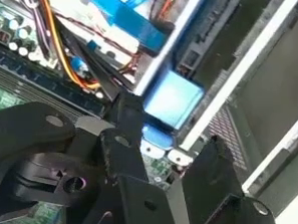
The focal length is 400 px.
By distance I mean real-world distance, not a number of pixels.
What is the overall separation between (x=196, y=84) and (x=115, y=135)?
97 mm

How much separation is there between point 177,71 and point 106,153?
10.7cm

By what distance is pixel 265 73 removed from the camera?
0.34 metres

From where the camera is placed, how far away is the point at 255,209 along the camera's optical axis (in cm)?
12.2

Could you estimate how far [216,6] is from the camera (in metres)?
0.20

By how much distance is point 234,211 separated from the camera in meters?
0.12

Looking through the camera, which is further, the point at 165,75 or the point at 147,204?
the point at 165,75

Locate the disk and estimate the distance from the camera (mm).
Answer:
(173, 101), 215 mm

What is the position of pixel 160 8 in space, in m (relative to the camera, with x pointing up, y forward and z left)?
(0.072, 0.291, -0.008)

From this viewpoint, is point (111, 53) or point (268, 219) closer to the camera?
point (268, 219)

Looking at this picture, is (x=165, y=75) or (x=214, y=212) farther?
(x=165, y=75)

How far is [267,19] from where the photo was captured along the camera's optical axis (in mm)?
202

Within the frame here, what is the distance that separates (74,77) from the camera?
1.047 feet

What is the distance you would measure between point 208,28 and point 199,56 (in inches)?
0.58

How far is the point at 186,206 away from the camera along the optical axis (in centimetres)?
14.8

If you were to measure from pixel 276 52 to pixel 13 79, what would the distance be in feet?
0.74

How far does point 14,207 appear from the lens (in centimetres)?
10.2

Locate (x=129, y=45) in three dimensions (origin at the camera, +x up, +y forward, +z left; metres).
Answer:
(0.049, 0.304, 0.015)
